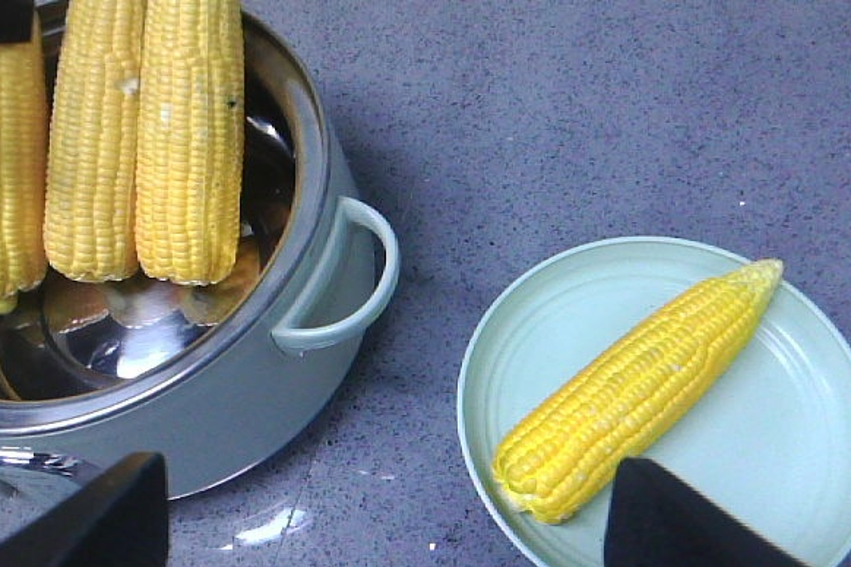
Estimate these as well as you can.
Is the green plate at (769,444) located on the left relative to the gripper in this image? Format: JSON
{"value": false}
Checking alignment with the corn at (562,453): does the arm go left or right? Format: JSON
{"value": "right"}
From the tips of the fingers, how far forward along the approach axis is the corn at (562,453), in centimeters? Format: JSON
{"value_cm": 18.8}
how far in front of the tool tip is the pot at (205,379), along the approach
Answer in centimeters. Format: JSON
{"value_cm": 16.4}
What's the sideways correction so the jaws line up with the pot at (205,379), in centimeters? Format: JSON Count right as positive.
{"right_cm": -7.4}
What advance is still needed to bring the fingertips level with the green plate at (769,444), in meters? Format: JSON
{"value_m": 0.216}
